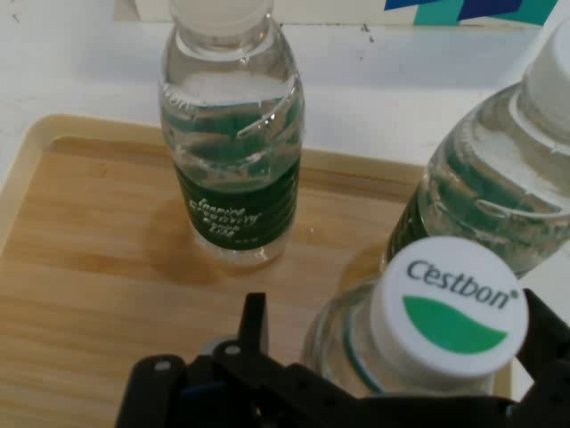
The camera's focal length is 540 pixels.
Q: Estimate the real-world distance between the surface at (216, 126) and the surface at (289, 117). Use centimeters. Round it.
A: 3 cm
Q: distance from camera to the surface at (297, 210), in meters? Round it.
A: 0.33 m
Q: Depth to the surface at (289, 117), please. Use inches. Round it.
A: 8 in
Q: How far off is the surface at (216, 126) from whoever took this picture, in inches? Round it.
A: 8 in
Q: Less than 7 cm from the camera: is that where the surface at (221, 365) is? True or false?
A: false
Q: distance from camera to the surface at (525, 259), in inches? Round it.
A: 8 in
